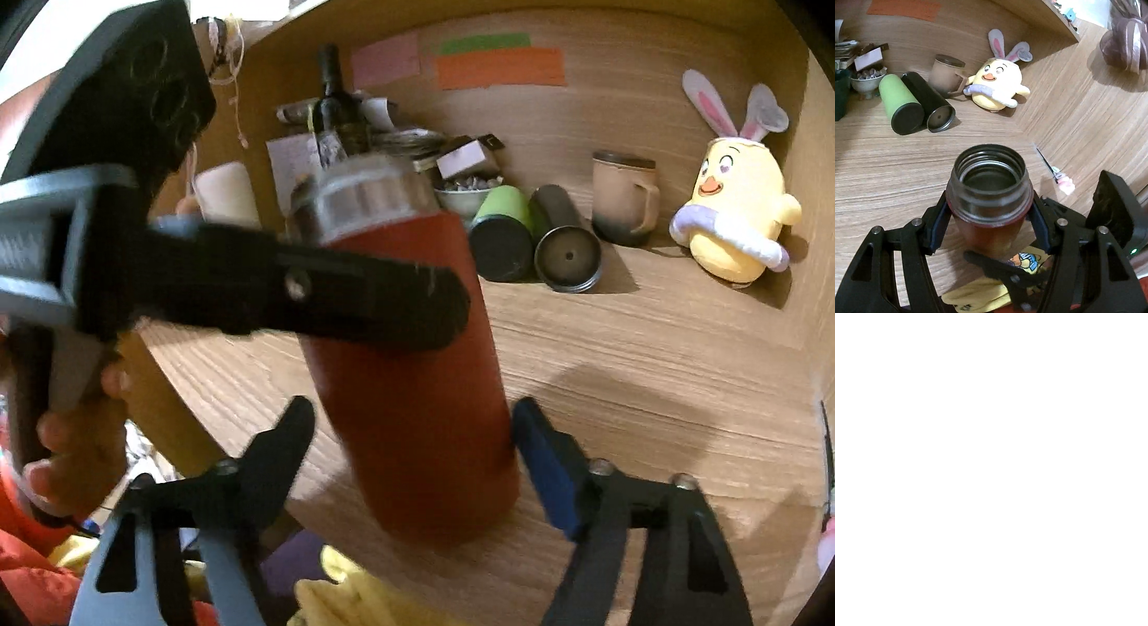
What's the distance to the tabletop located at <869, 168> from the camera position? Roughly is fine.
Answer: Approximately 16 cm.
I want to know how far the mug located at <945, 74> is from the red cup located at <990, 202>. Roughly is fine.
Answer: Around 37 cm.
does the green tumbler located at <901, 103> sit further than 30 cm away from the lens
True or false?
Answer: false
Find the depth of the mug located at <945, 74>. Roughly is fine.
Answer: Around 34 cm.
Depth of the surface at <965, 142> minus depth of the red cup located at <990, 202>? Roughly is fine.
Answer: Just about 22 cm.
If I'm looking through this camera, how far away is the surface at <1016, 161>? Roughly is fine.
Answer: Close to 10 cm.
